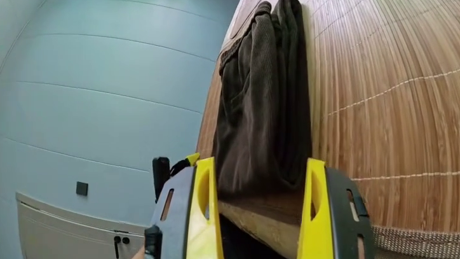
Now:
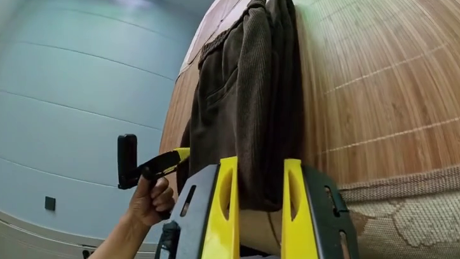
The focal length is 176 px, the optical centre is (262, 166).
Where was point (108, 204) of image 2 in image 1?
[144, 189]
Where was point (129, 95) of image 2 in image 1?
[168, 77]
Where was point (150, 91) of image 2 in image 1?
[189, 72]
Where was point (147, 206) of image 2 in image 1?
hidden
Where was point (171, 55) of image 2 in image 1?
[210, 36]
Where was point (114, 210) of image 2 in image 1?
[150, 195]
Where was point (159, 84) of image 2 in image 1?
[199, 65]
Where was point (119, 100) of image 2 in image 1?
[156, 82]
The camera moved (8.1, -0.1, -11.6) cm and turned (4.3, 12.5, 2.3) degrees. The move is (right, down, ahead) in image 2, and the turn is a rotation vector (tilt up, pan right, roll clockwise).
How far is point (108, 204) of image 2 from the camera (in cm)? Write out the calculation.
In image 1: (144, 189)
Lens distortion: too large to triangulate
Depth by eye ≈ 105.5 cm
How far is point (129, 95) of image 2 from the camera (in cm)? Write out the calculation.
In image 1: (168, 77)
Lens distortion: too large to triangulate
Depth by eye ≈ 123.1 cm
